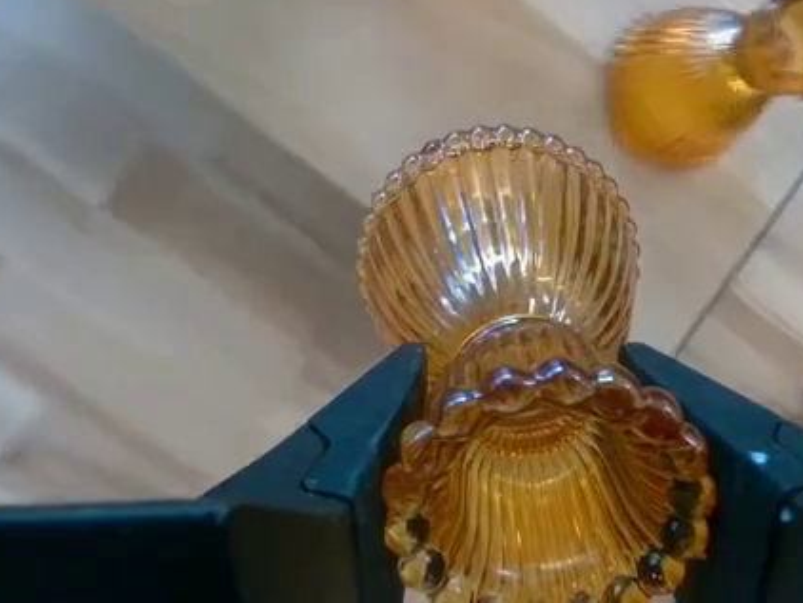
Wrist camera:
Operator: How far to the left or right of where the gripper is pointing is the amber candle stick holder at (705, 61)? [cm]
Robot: right by 8 centimeters
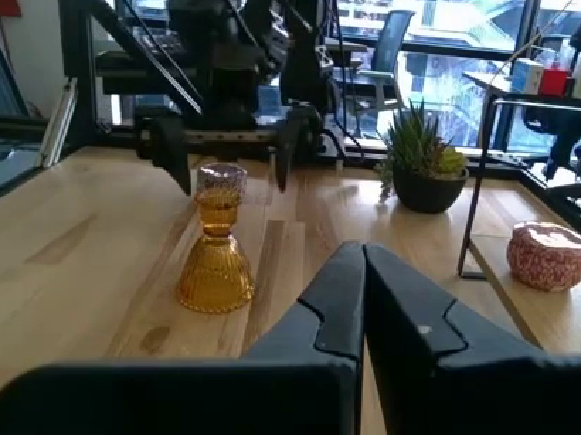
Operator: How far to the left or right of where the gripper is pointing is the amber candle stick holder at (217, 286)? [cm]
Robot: left by 10 centimeters
